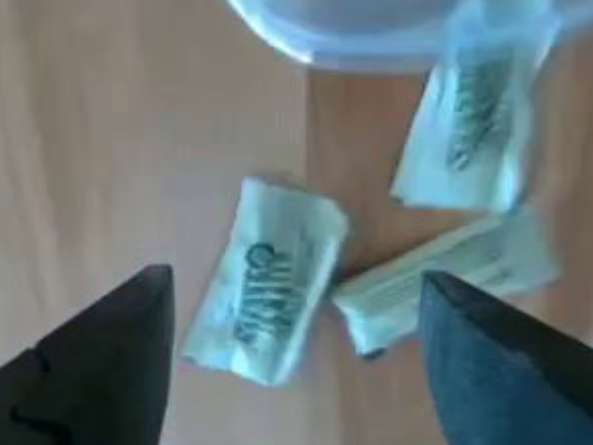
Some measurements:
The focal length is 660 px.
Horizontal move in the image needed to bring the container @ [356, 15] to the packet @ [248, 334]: left.
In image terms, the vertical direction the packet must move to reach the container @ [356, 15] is up.
